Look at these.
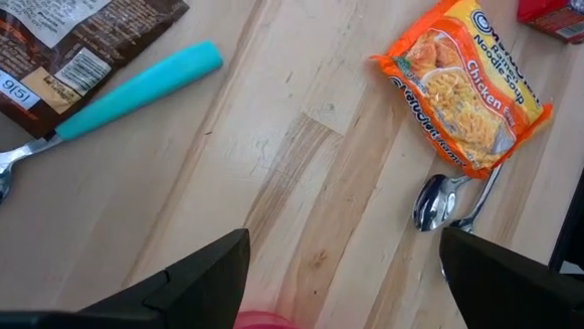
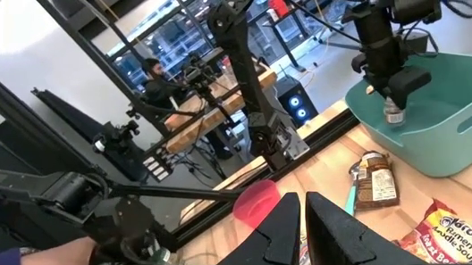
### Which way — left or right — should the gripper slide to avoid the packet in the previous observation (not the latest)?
Left.

